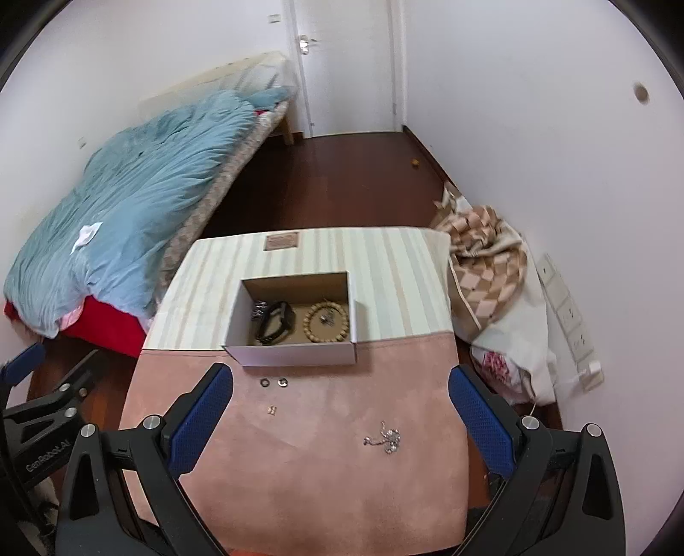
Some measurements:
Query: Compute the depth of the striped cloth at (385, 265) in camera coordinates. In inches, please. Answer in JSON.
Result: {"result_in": 19.2}
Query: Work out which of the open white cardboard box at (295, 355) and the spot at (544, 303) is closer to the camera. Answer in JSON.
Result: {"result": "open white cardboard box at (295, 355)"}
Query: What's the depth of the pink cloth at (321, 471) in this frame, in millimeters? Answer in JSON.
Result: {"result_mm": 282}
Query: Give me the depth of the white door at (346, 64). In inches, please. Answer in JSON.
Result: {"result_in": 63.8}
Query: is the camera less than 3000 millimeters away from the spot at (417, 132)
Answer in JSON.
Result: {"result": true}
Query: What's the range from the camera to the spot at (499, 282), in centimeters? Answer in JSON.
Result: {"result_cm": 70.5}
